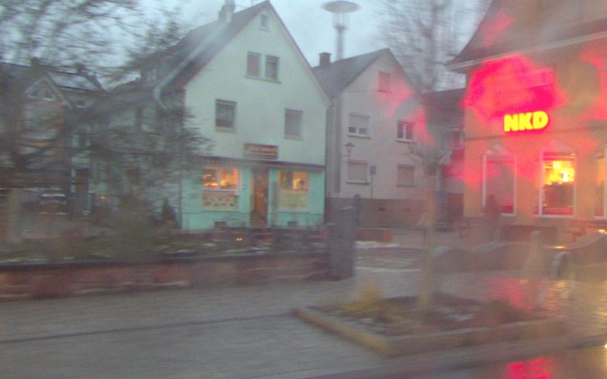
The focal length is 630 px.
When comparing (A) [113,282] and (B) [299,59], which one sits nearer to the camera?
(A) [113,282]

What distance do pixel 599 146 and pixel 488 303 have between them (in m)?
17.6

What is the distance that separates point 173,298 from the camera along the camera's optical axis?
8804mm

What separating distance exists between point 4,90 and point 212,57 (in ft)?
62.6

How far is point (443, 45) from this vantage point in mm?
7352

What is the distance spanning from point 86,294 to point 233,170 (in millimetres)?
22718

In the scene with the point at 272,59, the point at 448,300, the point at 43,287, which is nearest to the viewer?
the point at 448,300

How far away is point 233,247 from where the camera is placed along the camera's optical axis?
438 inches

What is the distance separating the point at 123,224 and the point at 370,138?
2742 centimetres

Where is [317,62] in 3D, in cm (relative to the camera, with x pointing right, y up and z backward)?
(95, 778, -4037)

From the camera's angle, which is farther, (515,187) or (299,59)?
(299,59)

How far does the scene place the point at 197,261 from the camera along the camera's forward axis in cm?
977

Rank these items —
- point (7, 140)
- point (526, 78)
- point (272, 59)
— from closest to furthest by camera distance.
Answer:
point (7, 140)
point (526, 78)
point (272, 59)

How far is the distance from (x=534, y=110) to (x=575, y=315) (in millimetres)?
17612

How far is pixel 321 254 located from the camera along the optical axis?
35.3 feet

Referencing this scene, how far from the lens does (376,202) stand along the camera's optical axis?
36226 mm

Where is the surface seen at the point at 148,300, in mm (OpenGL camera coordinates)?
(-2226, -1524, -9137)

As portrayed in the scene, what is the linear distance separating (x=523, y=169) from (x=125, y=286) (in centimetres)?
1924

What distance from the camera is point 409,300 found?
822 cm

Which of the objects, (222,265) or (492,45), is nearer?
(492,45)

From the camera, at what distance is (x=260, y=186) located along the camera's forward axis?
32.2 metres

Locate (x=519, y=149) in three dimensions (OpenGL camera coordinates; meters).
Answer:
(8.66, 1.51, -24.84)

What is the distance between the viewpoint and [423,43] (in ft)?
23.7
